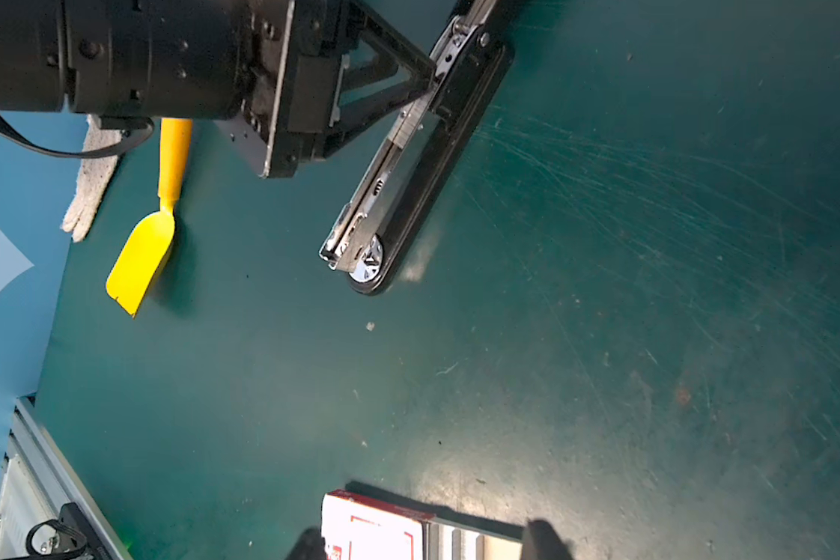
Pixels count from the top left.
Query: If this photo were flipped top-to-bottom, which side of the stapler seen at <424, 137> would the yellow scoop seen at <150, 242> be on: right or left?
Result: left
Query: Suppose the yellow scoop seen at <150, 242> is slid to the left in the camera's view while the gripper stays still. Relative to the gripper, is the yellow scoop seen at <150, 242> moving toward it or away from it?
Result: away from it
